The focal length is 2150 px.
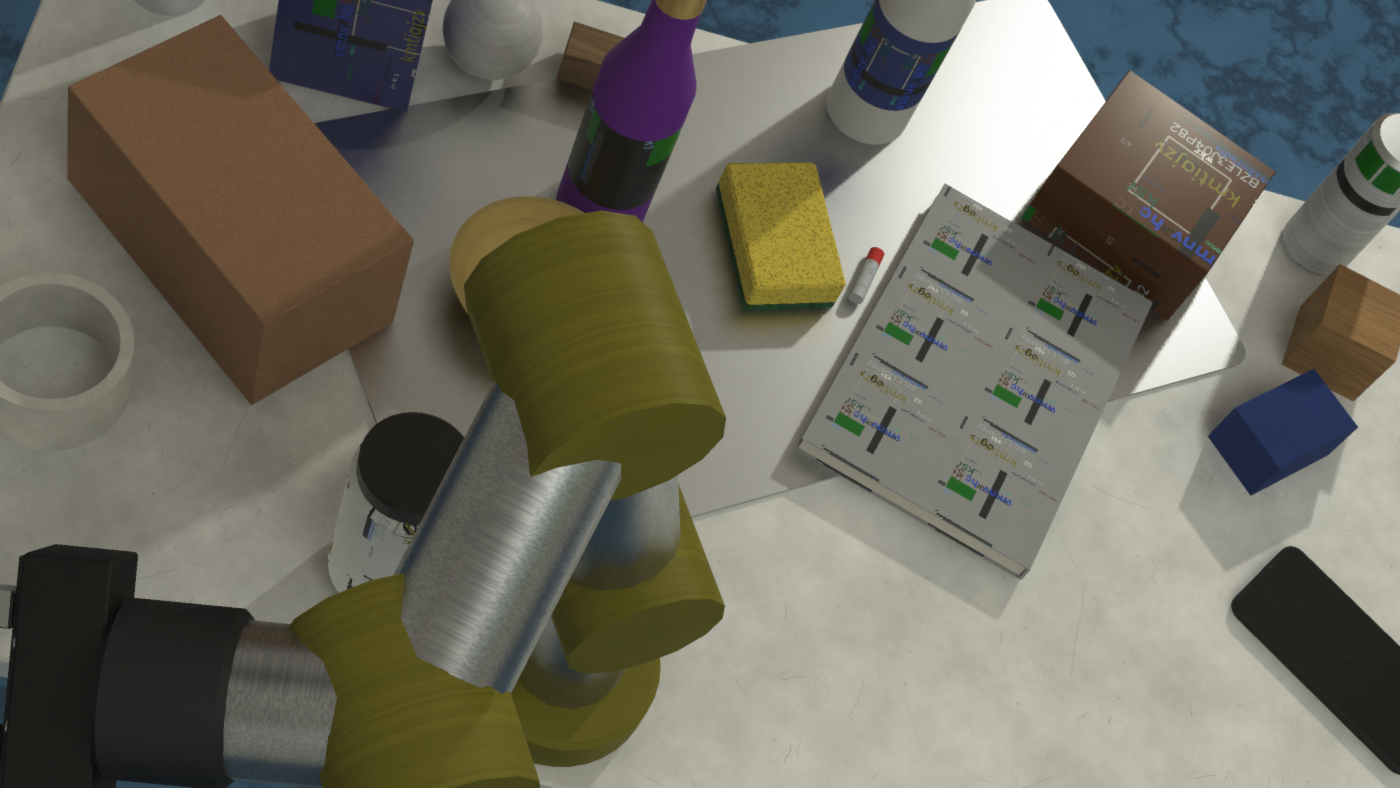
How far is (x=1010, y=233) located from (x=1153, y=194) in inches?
3.92

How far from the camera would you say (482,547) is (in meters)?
0.861

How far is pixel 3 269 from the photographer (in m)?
1.290

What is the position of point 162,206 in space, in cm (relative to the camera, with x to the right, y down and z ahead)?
(-30.8, -10.7, 123.0)

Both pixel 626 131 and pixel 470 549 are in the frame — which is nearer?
pixel 470 549

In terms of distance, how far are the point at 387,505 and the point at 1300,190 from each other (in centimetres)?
167.7

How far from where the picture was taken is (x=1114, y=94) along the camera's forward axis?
149.9cm

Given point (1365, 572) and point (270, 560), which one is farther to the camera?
point (1365, 572)

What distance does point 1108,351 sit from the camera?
1.449 metres

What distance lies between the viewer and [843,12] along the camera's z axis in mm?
2481

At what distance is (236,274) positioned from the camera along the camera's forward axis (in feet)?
3.984

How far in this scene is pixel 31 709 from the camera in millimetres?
866

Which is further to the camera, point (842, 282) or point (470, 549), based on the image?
point (842, 282)

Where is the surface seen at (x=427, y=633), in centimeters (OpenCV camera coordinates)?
(-10.9, 9.6, 86.0)

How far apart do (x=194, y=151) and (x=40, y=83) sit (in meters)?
0.177

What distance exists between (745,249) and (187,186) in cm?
36.5

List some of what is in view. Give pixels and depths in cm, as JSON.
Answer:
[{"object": "sponge", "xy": [780, 236], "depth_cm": 141.0}, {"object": "cube", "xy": [1346, 332], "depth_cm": 146.0}]

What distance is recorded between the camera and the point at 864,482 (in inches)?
53.62
